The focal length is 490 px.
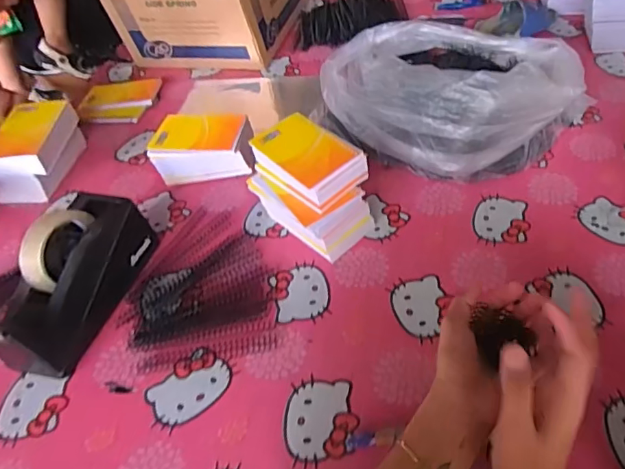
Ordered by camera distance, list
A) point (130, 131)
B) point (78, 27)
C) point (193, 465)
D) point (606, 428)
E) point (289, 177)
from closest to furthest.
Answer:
point (606, 428) → point (193, 465) → point (289, 177) → point (130, 131) → point (78, 27)

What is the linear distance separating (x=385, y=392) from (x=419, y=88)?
38.1 centimetres

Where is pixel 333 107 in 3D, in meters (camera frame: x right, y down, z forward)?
(0.036, -0.197, 0.756)

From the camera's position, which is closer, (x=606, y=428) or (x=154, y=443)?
(x=606, y=428)

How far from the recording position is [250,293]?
63.9cm

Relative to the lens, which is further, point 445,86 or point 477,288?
point 445,86

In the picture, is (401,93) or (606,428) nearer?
(606,428)

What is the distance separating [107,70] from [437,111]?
79.0 centimetres

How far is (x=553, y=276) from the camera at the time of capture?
554 millimetres

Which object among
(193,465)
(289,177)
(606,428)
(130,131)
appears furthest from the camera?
(130,131)

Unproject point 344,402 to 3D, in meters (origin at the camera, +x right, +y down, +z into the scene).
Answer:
(0.038, 0.175, 0.526)

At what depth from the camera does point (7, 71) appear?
149.1 centimetres

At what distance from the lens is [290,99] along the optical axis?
112.4 centimetres

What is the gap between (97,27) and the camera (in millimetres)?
1395

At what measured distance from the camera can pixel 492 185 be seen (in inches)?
26.12

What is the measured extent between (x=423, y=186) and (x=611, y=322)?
0.31 metres

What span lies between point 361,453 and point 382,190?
0.35 metres

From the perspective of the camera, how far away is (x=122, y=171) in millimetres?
879

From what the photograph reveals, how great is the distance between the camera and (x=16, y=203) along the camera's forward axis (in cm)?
86.6

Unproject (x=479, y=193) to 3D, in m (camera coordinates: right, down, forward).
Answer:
(0.239, -0.058, 0.662)

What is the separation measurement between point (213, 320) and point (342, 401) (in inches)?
7.48

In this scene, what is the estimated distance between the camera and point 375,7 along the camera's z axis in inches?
39.53

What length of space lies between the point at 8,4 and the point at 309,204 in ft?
3.68
